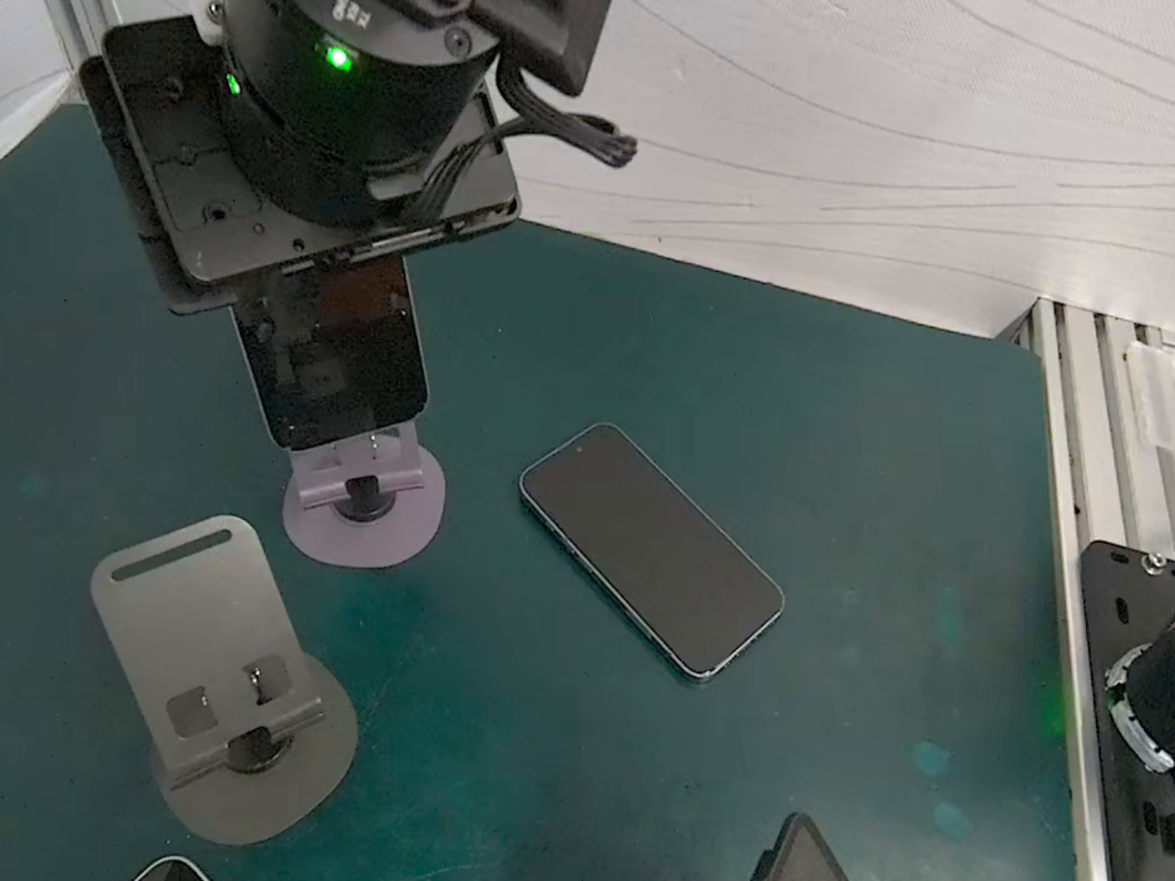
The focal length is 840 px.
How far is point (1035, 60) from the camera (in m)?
0.50
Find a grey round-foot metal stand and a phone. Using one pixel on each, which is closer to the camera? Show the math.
Grey round-foot metal stand: pixel (238, 808), depth ≈ 35.7 cm
Phone: pixel (632, 526), depth ≈ 45.7 cm
Depths: 35.7 < 45.7
Closer to the camera: grey round-foot metal stand
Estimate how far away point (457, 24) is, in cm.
15.3
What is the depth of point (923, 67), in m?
0.52
